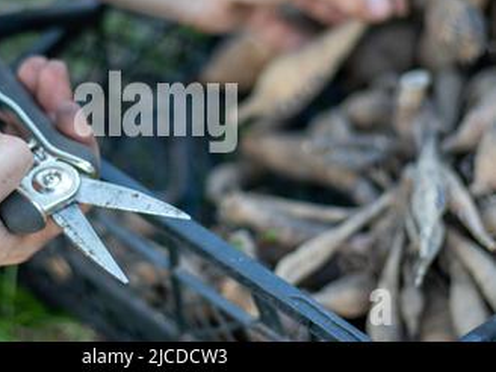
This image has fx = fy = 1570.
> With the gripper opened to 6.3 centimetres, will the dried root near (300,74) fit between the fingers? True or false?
True.
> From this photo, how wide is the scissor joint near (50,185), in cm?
Somewhere near 3.0 centimetres.
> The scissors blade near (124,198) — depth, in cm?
Maybe 84.0 centimetres.
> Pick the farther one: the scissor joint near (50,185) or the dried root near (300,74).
Probably the dried root.
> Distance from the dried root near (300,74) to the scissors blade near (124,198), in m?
Close to 0.274 metres.
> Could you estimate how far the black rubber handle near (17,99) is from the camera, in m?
About 0.887 metres from the camera.
